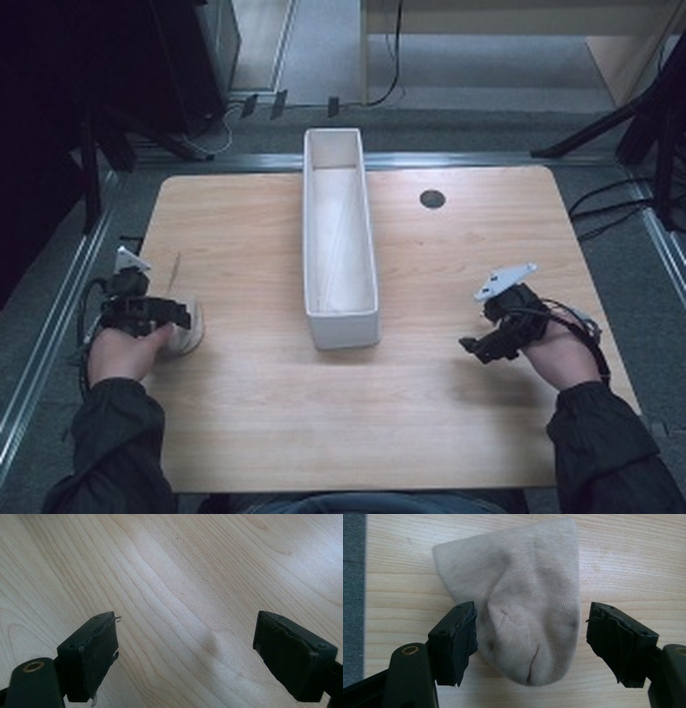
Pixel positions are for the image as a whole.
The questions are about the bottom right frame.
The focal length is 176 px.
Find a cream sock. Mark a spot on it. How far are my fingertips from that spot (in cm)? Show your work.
Where the fingertips would meet: pixel (530, 620), depth ~ 11.2 cm
Cream sock: pixel (521, 607), depth ~ 11.0 cm
Forward = object depth - fingertip depth = 11.0 - 11.2 = -0.2 cm
Right of the fingertips ~ -0.6 cm
Down from the fingertips ~ -0.9 cm
Distance = sqrt(forward**2 + right**2 + down**2) = sqrt((-0.2)**2 + (-0.6)**2 + (-0.9)**2) = 1.1 cm
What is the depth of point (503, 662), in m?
0.110
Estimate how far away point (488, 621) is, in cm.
10.9
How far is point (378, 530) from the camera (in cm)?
11.2
